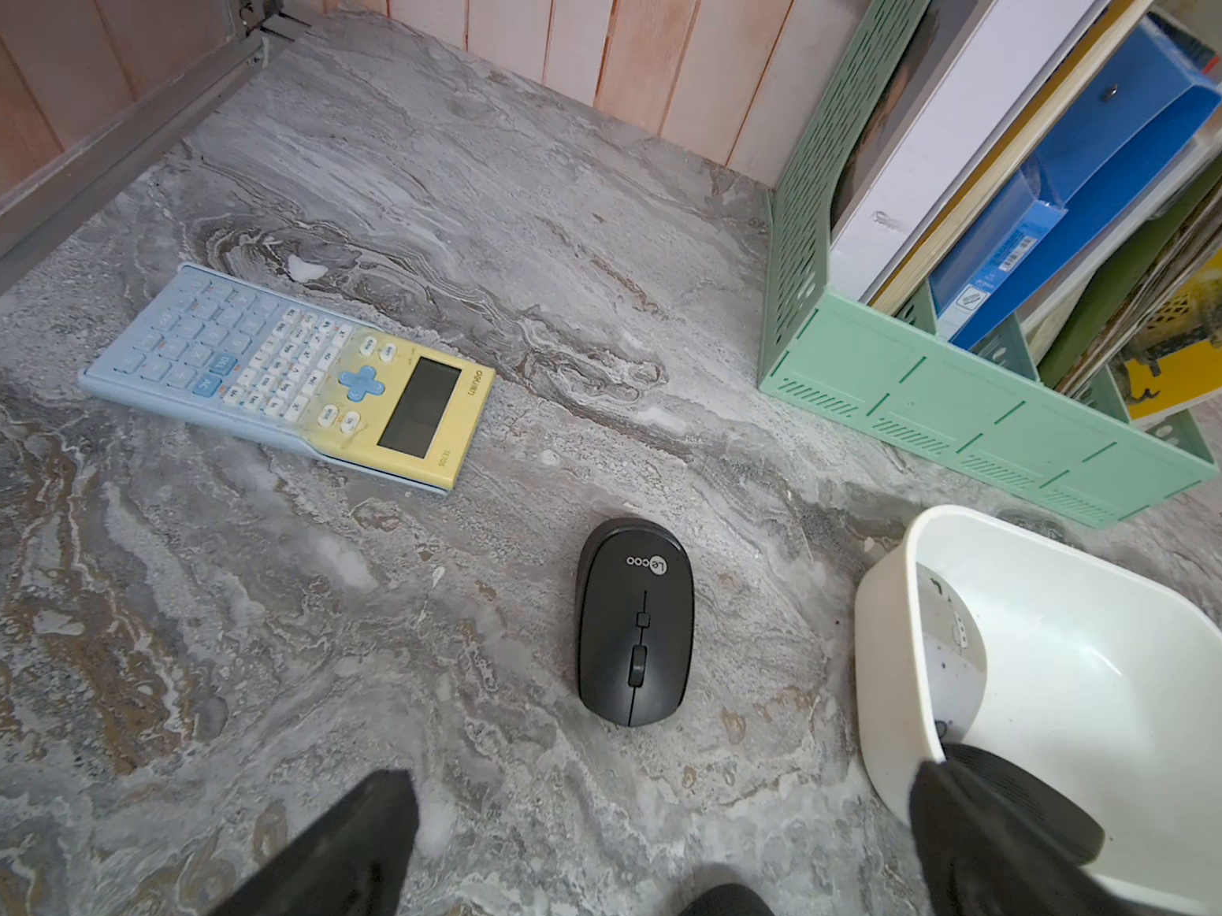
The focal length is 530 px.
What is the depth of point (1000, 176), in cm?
29.2
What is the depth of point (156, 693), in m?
0.20
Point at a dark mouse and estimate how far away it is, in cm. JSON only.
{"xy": [637, 569], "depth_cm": 25.4}
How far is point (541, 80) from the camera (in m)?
0.49
